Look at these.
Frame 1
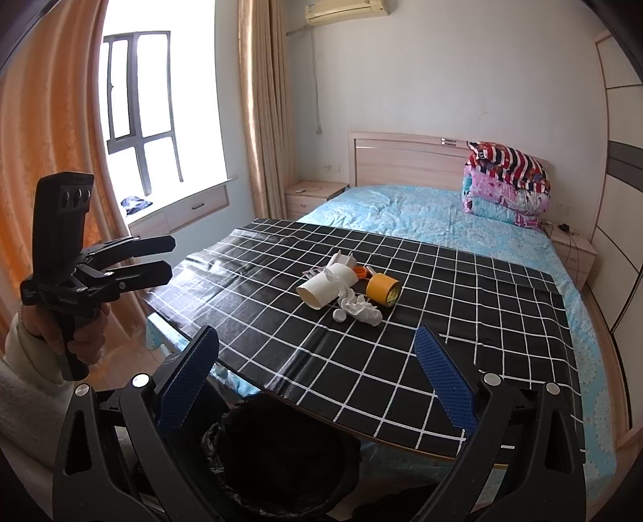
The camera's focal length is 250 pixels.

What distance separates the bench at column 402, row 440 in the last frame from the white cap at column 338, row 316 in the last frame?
approx. 20.4 cm

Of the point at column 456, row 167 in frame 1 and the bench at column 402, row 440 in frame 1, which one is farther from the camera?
the point at column 456, row 167 in frame 1

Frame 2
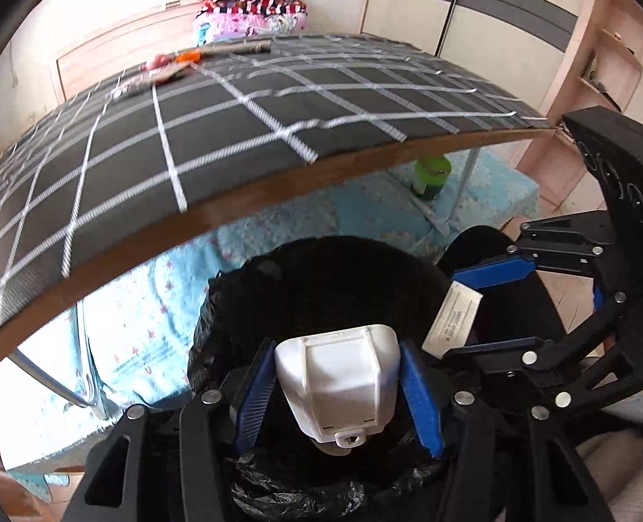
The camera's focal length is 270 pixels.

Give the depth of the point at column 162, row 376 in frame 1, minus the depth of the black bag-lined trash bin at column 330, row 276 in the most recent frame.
-18.1 cm

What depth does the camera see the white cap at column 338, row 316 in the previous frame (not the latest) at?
approx. 36.3 cm

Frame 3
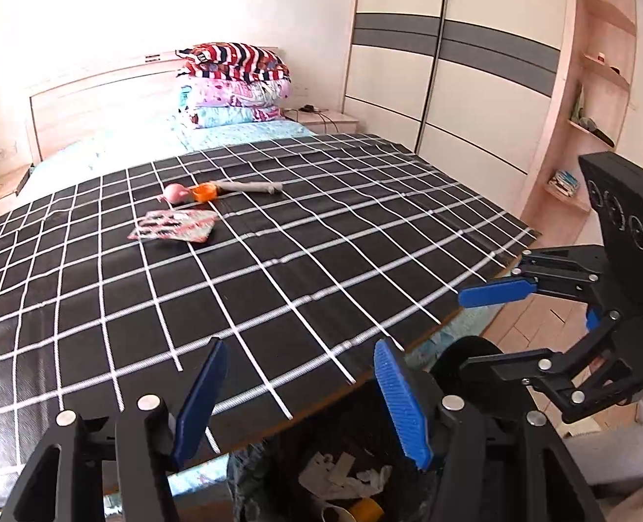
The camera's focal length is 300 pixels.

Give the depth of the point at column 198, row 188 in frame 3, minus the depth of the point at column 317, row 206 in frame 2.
-9.7 cm

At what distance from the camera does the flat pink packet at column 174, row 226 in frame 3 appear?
approx. 28.5 cm

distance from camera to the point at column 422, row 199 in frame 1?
approx. 167.2 cm

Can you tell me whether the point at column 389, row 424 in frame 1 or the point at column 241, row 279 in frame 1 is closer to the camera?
the point at column 389, row 424 in frame 1

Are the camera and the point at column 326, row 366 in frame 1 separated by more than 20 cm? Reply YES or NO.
YES

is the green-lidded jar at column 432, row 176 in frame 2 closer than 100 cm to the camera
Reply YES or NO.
YES

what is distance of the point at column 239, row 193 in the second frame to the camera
approx. 8.4 cm

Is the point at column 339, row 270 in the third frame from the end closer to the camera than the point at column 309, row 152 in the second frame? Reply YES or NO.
NO

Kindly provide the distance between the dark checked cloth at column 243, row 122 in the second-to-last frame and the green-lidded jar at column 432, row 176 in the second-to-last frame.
approx. 43.4 cm

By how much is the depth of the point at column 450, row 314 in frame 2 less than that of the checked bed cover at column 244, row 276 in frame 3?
9.6 cm

